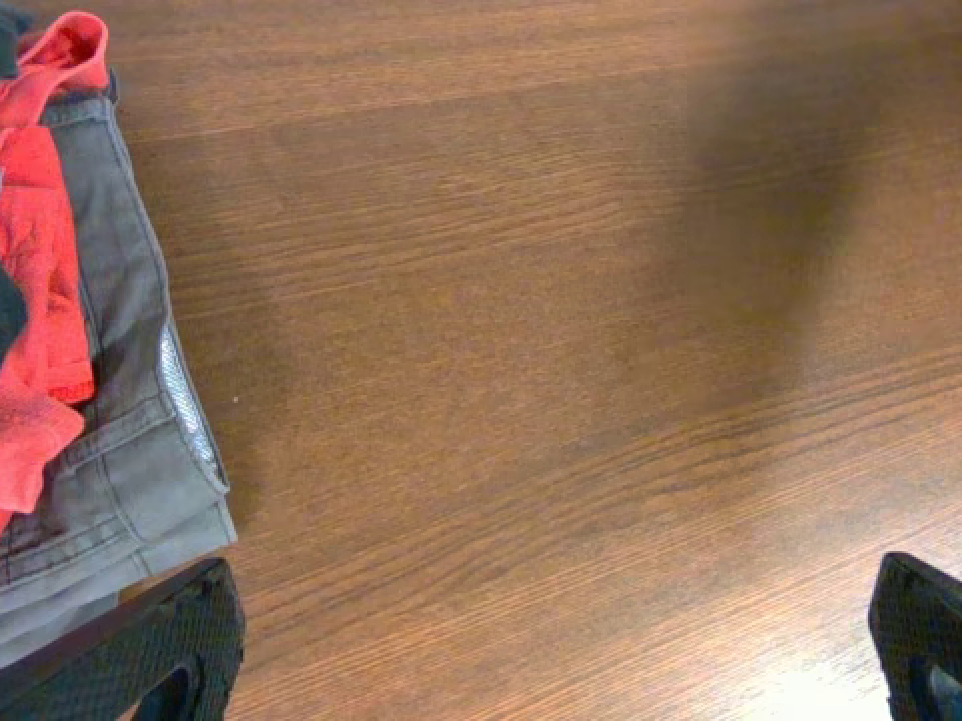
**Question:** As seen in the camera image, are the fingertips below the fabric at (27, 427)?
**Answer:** yes

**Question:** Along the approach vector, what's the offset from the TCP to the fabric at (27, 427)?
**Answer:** ~0.128 metres

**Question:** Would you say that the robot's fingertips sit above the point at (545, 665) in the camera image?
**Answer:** yes

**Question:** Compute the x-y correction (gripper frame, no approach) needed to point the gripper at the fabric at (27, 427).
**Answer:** left 0.194 metres and down 0.052 metres

